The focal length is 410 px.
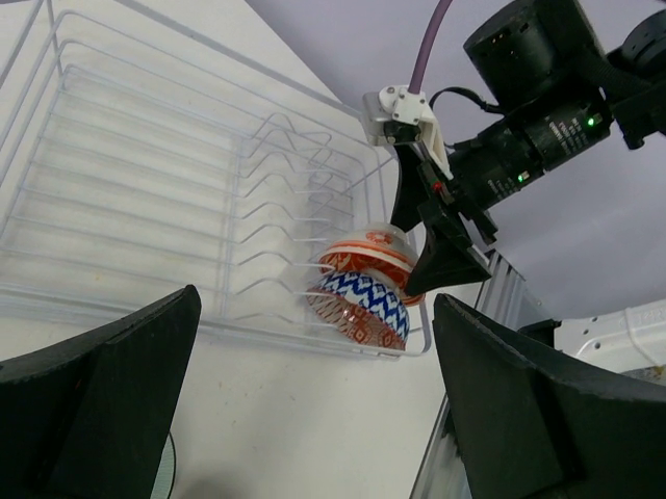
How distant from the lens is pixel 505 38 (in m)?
0.264

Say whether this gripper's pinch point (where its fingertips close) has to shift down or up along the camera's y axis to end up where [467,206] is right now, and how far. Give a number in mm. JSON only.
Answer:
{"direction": "up", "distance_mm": 53}

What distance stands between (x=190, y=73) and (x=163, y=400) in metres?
0.526

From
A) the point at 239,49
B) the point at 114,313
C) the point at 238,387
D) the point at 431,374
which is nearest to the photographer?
the point at 114,313

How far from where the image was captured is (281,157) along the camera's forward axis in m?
0.570

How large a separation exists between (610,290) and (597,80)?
1.957 ft

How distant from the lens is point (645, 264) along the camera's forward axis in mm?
672

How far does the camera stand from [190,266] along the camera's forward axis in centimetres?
42.6

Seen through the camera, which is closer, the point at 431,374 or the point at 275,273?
the point at 275,273

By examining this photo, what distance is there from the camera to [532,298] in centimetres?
78.5

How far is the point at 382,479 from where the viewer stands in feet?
1.462

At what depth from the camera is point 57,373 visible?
7.4 centimetres

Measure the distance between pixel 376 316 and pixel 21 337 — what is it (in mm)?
292

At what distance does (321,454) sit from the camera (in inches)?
16.47

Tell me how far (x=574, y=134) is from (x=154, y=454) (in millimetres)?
318

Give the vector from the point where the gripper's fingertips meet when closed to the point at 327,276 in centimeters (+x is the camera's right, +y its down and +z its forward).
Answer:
(0.2, 0.6, 25.8)

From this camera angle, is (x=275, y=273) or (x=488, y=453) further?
(x=275, y=273)

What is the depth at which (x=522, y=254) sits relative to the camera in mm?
767

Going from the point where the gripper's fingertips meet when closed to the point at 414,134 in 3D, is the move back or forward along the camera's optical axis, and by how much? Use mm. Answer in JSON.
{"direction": "forward", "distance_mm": 141}

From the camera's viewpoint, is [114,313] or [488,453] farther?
[114,313]

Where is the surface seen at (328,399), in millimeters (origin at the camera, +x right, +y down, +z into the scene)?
(-4, 164, 450)

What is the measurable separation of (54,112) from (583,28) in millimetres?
468

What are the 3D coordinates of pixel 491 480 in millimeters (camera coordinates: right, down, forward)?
(37, 53, 93)

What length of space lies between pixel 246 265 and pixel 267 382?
131 millimetres

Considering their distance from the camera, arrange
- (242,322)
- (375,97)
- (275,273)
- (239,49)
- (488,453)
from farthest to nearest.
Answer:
(239,49), (275,273), (242,322), (375,97), (488,453)

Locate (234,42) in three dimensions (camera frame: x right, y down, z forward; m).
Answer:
(-0.148, -0.322, 0.619)

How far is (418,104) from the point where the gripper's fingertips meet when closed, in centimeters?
19.0
